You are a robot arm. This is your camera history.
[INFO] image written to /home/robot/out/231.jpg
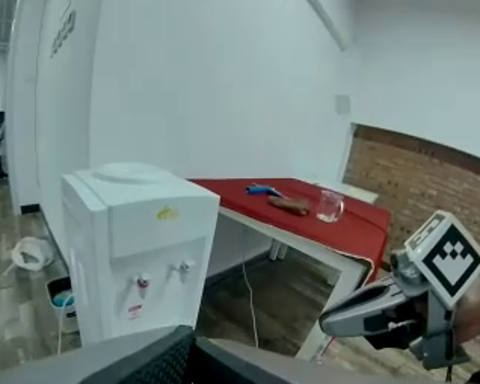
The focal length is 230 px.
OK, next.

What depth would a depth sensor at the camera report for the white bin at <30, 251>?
118.1 cm
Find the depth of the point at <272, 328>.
121.8 cm
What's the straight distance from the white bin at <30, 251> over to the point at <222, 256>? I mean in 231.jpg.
142.2 cm
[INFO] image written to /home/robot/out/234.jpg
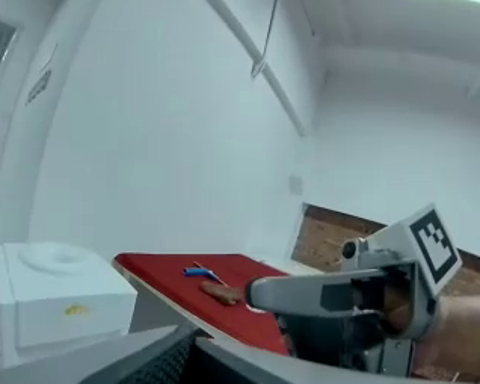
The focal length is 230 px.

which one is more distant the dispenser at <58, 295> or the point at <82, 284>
The point at <82, 284>
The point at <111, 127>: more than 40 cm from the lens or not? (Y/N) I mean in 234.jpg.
Y
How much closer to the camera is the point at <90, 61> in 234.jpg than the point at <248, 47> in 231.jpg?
47.2 cm
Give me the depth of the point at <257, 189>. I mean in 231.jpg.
102.0 cm
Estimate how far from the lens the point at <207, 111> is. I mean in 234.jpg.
120.6 cm
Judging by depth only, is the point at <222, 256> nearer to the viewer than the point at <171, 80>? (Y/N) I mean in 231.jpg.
N
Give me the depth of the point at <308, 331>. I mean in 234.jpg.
17.6 cm
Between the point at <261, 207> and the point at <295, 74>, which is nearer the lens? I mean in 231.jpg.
The point at <261, 207>
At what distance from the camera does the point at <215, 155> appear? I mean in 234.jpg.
132.2 cm
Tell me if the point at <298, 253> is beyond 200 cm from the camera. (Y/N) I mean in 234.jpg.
Y
